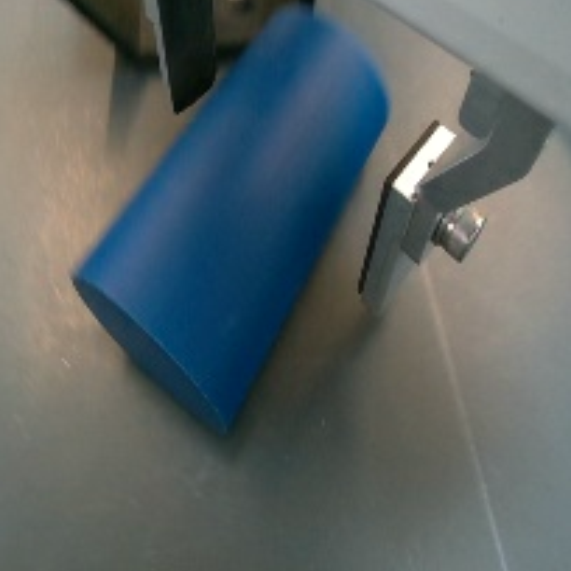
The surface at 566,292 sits 0.148 metres from the camera.
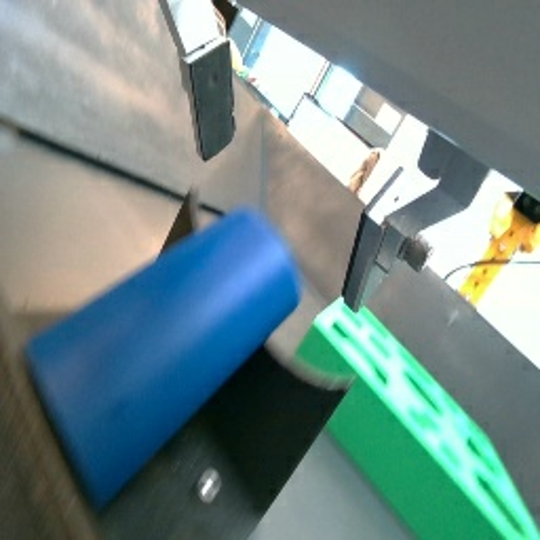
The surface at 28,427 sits 0.088 metres from the camera.
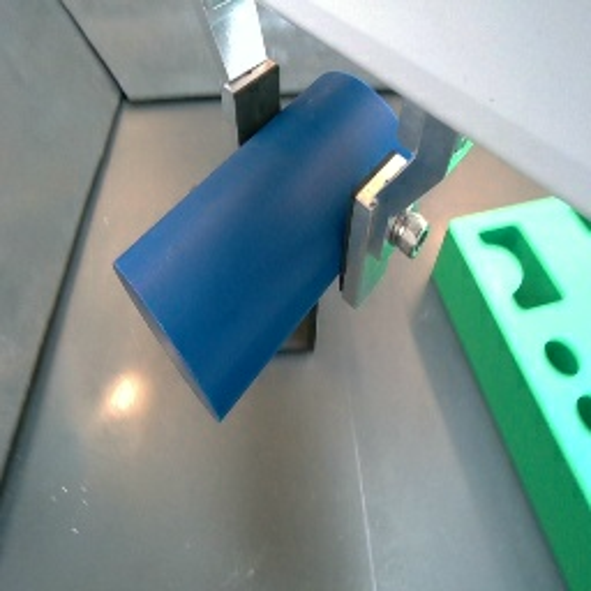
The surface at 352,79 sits 0.139 metres from the camera.
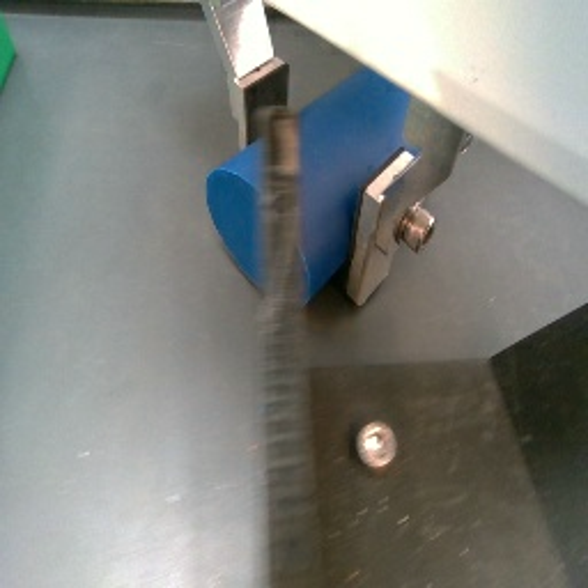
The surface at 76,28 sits 0.231 metres from the camera.
